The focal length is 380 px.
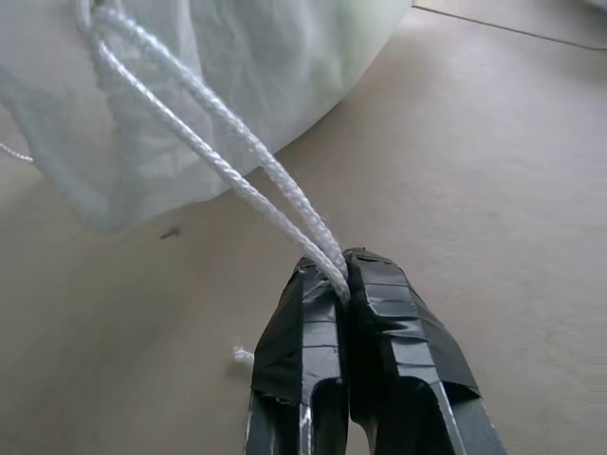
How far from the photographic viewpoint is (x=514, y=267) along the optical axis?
0.143 metres

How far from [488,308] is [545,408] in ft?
0.112

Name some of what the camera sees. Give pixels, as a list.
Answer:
- doubled white cord (218, 161)

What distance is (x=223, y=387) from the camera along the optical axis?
12.0 centimetres

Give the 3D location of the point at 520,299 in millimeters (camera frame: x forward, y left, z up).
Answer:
(135, -81, -26)

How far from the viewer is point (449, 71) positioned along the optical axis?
22.3cm

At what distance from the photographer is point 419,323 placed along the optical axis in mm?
63

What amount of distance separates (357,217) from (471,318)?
6.0 cm

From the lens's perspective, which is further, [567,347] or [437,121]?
[437,121]

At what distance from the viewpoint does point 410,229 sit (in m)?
0.156

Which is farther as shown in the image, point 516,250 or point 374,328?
point 516,250

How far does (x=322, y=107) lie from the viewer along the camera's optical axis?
0.582 ft

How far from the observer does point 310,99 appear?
6.48 inches

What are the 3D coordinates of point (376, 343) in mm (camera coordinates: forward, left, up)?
(62, -13, -19)

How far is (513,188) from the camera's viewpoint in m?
0.166

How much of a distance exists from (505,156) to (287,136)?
0.104 metres

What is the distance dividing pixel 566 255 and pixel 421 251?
5.5 centimetres

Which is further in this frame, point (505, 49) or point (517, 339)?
point (505, 49)
